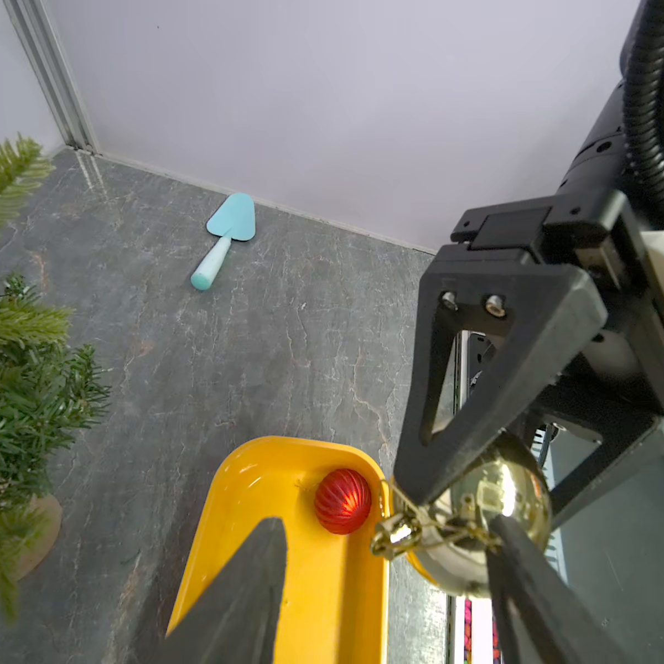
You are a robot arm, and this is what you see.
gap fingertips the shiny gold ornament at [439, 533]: 2.7 cm
